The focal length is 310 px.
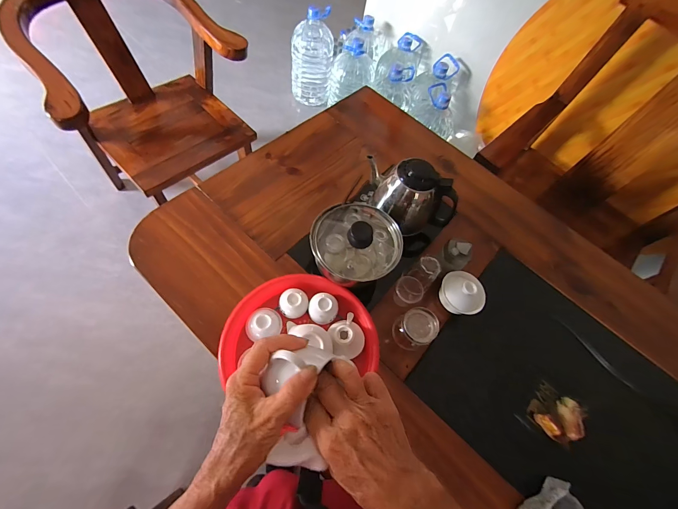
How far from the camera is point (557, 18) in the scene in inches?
45.43

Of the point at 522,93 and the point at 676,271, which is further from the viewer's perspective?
the point at 522,93

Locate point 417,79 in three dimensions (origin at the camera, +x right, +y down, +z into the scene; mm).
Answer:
(392, -872, 1528)

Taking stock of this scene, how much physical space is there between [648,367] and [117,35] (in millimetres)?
1766

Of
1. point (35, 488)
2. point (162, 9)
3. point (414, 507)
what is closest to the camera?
point (414, 507)

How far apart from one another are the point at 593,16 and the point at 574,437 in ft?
4.546

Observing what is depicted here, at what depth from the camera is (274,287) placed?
0.538 m

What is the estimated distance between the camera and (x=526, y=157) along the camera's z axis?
1344 mm

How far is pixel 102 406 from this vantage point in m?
1.030

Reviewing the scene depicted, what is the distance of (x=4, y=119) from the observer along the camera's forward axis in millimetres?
1544

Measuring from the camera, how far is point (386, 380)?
1.761ft

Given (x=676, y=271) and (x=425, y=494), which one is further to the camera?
(x=676, y=271)

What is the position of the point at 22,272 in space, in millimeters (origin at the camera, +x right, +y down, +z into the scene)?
(-1251, 73, 1207)

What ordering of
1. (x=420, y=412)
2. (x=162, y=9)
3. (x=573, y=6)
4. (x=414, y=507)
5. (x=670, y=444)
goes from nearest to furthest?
(x=414, y=507) → (x=420, y=412) → (x=670, y=444) → (x=573, y=6) → (x=162, y=9)

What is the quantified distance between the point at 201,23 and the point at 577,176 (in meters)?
1.493

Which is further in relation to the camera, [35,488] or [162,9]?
[162,9]

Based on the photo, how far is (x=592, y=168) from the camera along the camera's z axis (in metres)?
1.164

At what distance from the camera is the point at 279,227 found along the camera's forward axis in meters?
0.639

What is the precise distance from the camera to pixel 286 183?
2.279 feet

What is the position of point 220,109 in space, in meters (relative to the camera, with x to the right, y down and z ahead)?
(-0.475, -0.581, 1.222)

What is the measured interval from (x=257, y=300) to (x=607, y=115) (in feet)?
4.907

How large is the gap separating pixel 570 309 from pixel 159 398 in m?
1.261

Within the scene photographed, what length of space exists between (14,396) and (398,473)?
1.442m
